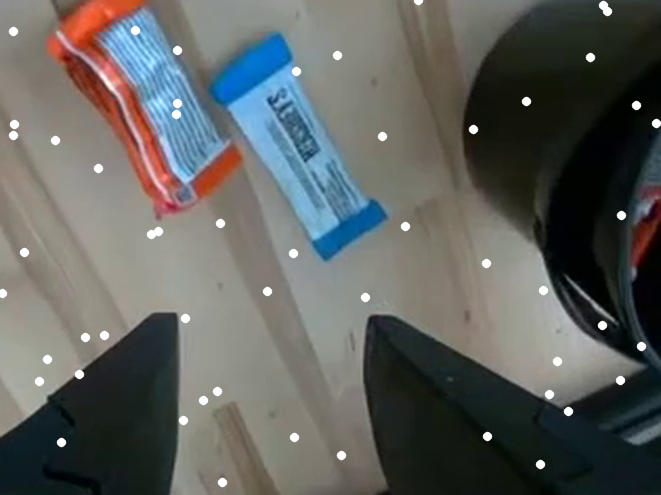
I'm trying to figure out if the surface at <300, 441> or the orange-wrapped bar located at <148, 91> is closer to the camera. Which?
orange-wrapped bar located at <148, 91>

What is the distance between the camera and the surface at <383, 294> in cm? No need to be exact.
33

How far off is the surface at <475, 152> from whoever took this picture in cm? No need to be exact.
30

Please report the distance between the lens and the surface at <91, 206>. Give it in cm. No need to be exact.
26

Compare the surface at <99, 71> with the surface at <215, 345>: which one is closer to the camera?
surface at <99, 71>

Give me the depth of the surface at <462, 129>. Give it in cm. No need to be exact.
31

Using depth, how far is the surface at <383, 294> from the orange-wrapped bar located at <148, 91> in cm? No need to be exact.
15

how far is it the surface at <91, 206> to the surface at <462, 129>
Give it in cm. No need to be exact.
16

